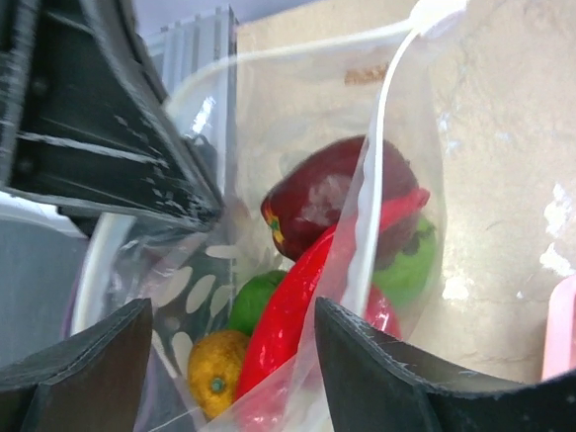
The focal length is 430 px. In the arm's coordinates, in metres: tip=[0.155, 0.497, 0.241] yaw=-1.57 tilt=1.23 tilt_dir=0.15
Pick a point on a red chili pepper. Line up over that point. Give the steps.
Red chili pepper: at (274, 342)
Where the gripper would land: (289, 337)
Gap right in the image ≈ -0.008 m
Gap up in the image ≈ -0.002 m
Image right, in the arm's axes = (cos(yaw), sin(yaw)) = (cos(-1.57), sin(-1.57)) = (0.001, -1.000)
Image up, in the arm's axes = (-sin(yaw), cos(yaw)) = (1.000, 0.001)
Move = gap right × image right + gap up × image up = -0.008 × (0.001, -1.000) + (-0.002) × (1.000, 0.001) = (-0.002, 0.008) m
Goal = tip + move = (0.155, 0.497) + (-0.002, 0.008) = (0.153, 0.505) m
Length of the move = √((-0.002)² + 0.008²) = 0.008 m
Lined up already (within 0.02 m)? 0.008 < 0.02, so yes
